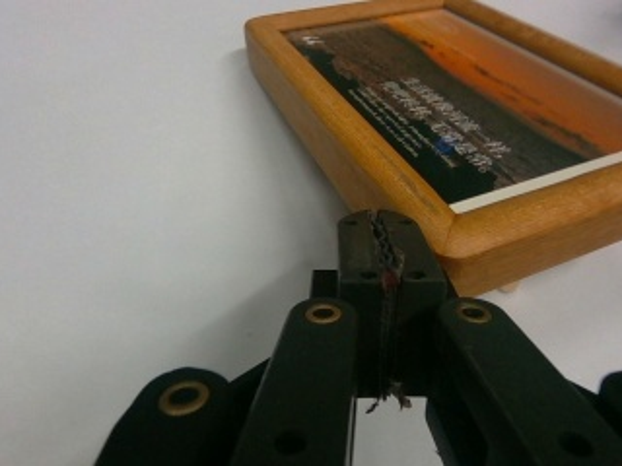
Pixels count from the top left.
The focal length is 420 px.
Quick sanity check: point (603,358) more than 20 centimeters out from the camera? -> No.
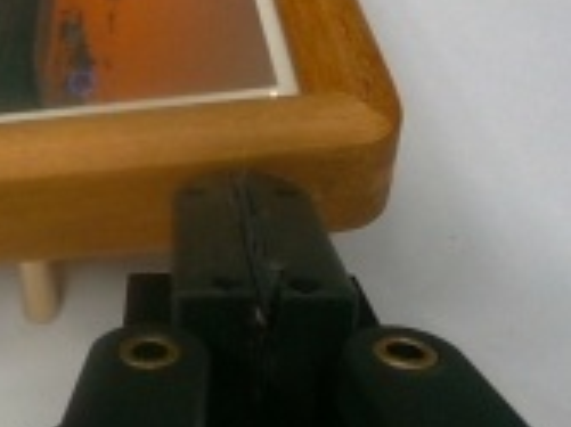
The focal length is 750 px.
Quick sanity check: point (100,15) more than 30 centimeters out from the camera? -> No.
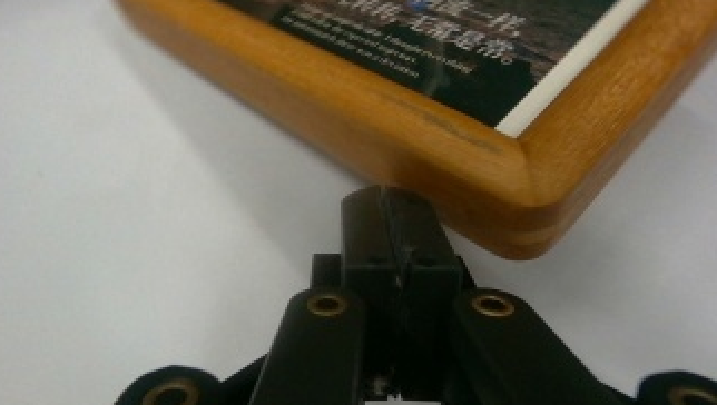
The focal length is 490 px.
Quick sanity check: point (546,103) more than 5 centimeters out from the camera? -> Yes.
